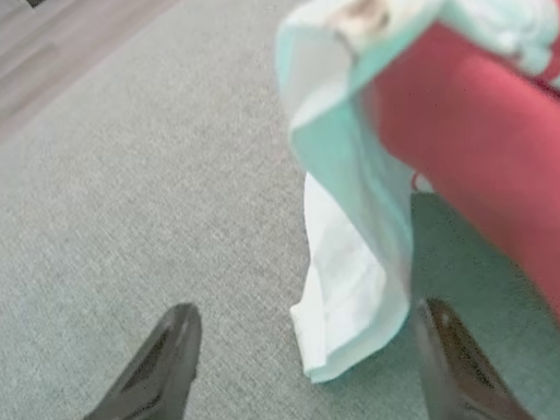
> i need the depth for the spot at column 517, row 359
139 mm
> The spot at column 93, row 375 from the spot at column 517, row 359, distance?
156 mm
> Tell me the distance from the viewpoint to the spot at column 540, row 135.
103 mm
> For this image, determine the depth of the spot at column 47, row 280.
264 mm
> Which one's nearer, the spot at column 250, row 154 or the spot at column 6, row 100?
The spot at column 250, row 154
